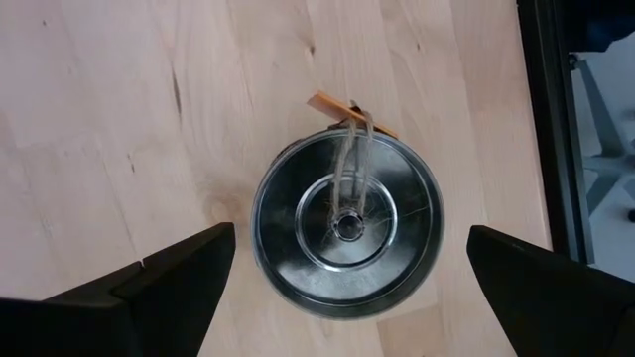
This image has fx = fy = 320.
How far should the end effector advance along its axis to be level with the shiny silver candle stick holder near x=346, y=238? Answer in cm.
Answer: ~1.4 cm.
